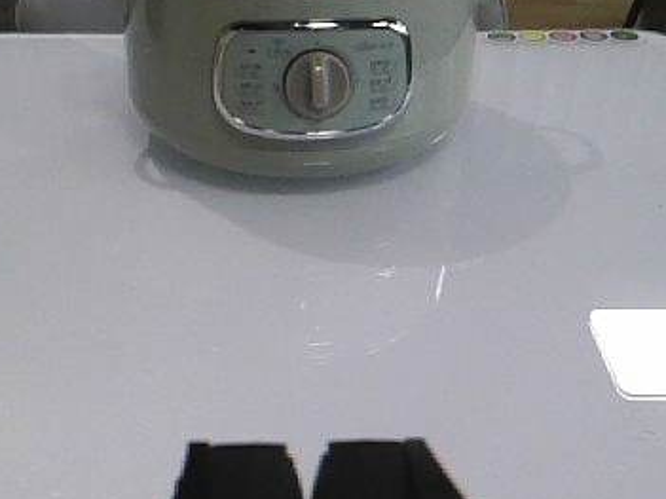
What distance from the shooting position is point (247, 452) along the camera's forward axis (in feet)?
0.408

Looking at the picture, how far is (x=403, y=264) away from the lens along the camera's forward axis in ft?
1.807

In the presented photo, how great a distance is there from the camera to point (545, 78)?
79.2 cm

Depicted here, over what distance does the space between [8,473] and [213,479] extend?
32.8cm

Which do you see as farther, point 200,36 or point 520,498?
point 200,36

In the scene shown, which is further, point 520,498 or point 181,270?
point 181,270

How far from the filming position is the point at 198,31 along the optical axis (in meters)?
0.561

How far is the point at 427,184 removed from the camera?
0.637 metres

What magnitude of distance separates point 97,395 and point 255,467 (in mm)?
352

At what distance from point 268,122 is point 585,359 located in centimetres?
23.2

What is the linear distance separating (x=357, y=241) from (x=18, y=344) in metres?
0.207

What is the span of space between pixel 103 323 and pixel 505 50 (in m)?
0.495

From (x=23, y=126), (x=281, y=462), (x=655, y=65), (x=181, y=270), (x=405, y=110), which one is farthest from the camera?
(x=655, y=65)

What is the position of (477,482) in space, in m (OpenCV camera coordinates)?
(0.061, 0.099, 0.400)

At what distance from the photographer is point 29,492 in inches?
15.79

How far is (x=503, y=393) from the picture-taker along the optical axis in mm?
449

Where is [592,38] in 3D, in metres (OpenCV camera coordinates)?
(0.238, -0.193, 0.873)

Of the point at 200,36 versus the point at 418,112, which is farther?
the point at 418,112

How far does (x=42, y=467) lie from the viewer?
414 millimetres

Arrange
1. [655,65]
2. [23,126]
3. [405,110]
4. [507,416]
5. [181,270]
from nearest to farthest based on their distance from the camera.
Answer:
1. [507,416]
2. [181,270]
3. [405,110]
4. [23,126]
5. [655,65]

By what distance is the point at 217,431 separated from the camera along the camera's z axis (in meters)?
0.432

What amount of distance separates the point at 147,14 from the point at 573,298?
31.2 cm

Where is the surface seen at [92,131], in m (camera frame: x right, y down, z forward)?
(-0.180, -0.088, 0.692)
